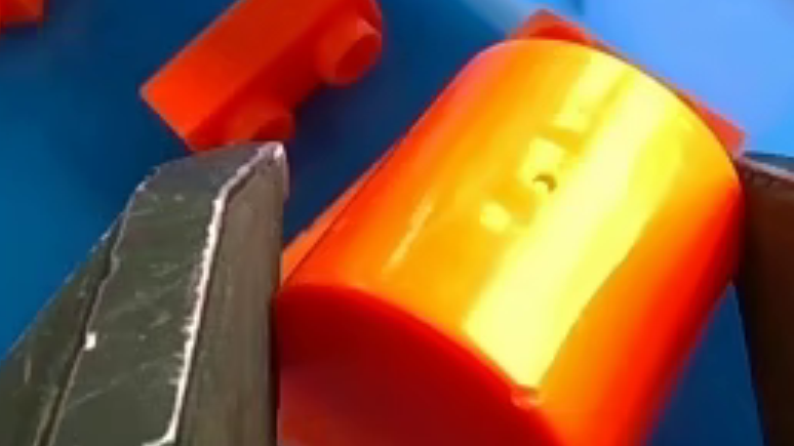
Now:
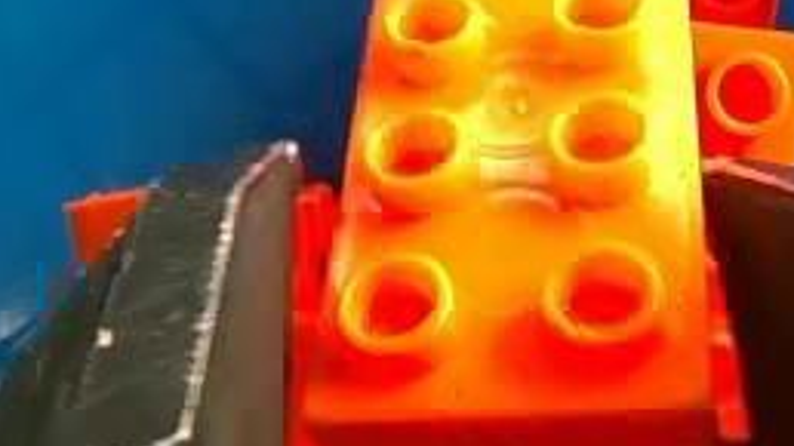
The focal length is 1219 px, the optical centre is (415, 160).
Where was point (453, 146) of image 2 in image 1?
moved
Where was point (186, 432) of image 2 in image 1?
on the gripper
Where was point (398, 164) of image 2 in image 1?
moved
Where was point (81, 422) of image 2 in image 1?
on the gripper
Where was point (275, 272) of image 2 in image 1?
on the gripper
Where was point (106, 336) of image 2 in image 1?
on the gripper
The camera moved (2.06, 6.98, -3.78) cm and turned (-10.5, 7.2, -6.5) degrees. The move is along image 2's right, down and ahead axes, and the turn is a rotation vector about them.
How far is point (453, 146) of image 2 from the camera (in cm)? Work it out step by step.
In image 1: it moved, so can't triangulate
Depth ≈ 10.6 cm
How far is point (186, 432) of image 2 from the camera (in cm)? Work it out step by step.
In image 1: it moves with the camera, so can't triangulate
Depth ≈ 6.2 cm
